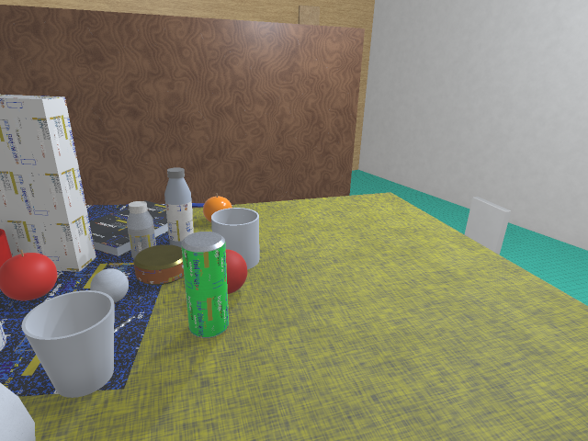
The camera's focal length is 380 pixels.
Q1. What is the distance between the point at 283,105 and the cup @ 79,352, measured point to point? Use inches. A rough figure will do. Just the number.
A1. 38

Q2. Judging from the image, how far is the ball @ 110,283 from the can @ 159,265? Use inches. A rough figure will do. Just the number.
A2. 3

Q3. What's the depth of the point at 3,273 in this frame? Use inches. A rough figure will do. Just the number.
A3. 21

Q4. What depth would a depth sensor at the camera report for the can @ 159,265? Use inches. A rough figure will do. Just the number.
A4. 24

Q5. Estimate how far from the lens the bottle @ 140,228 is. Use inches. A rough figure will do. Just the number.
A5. 26

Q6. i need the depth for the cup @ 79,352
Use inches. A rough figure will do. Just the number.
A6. 15

